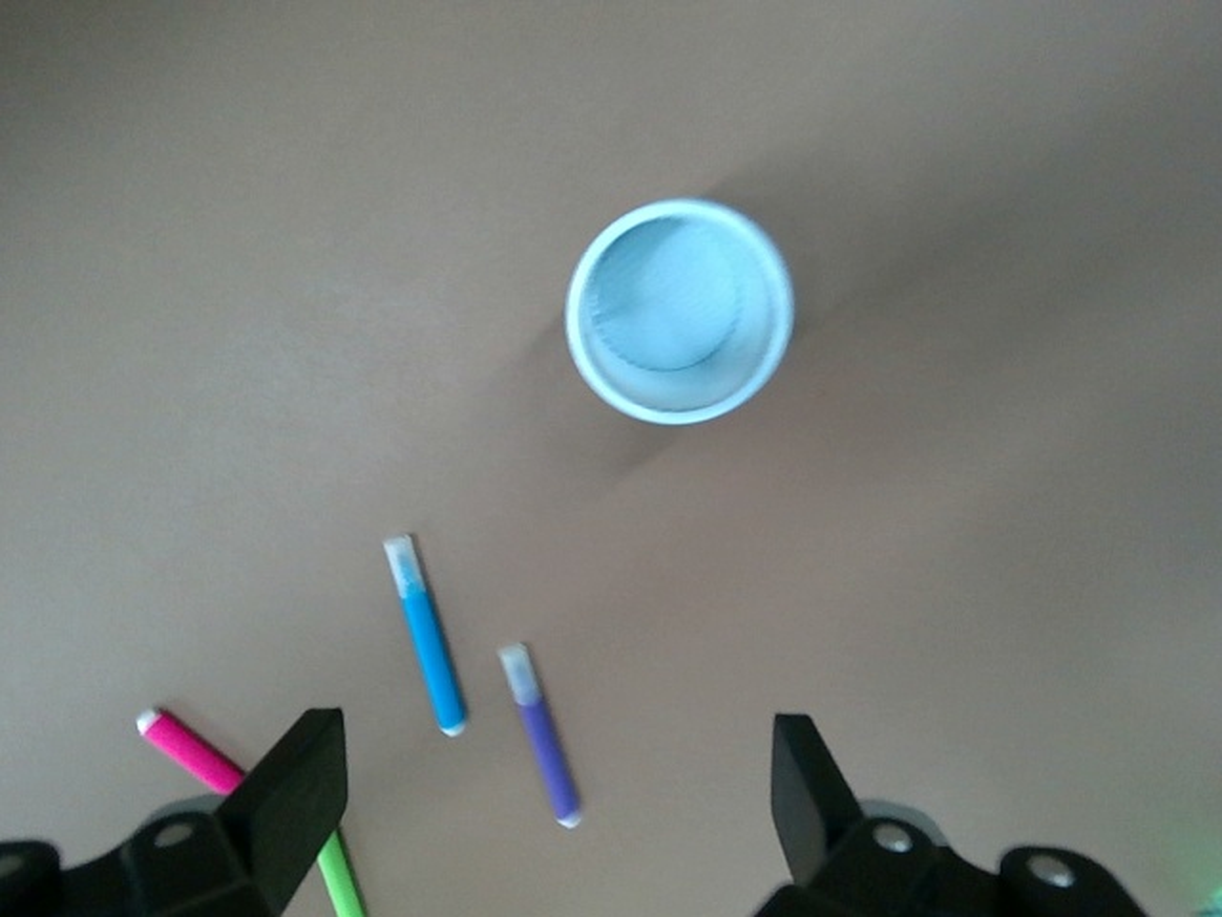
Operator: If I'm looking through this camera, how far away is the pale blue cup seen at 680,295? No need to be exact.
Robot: 15 in
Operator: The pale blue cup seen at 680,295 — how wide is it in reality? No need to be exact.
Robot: 4 in
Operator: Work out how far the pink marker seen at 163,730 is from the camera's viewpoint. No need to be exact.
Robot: 19 in
